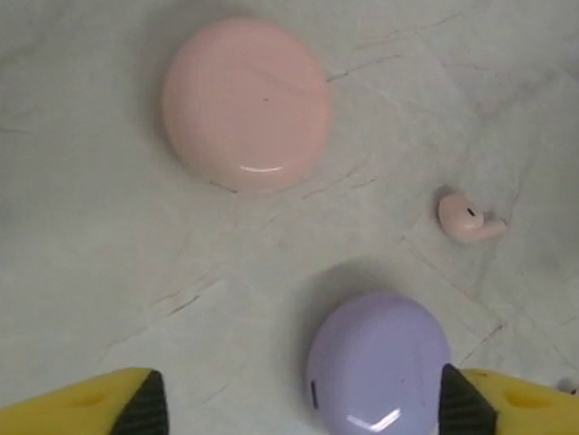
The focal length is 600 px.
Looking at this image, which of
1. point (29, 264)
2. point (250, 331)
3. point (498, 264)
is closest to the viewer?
point (29, 264)

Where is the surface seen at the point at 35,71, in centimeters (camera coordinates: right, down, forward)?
(-6.6, -3.8, 15.4)

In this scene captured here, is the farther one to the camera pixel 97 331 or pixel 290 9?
pixel 290 9

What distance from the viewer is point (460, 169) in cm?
22.5

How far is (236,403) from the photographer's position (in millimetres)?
179

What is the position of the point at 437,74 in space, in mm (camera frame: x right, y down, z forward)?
(55, -54, 221)

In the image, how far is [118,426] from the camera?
0.075 meters

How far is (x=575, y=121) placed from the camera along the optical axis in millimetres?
259

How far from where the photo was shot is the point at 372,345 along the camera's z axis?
18.0cm

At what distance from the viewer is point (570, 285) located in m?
0.253

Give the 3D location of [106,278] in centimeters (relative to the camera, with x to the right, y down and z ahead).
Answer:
(-4.9, 1.6, 16.2)

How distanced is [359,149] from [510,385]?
13.1 cm

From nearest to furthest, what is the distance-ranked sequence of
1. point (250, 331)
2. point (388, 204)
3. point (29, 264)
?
point (29, 264) < point (250, 331) < point (388, 204)

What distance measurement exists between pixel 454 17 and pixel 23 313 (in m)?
0.180

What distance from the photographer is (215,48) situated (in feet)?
0.522

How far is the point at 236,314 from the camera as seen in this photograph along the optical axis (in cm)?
18.0

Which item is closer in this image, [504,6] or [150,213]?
[150,213]

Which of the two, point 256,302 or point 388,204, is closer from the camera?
point 256,302

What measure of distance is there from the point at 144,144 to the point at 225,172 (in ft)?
0.082

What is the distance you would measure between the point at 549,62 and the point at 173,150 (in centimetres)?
17.3

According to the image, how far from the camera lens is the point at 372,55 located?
0.206 m

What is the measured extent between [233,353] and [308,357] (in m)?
0.024

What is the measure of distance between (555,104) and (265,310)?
15.9cm
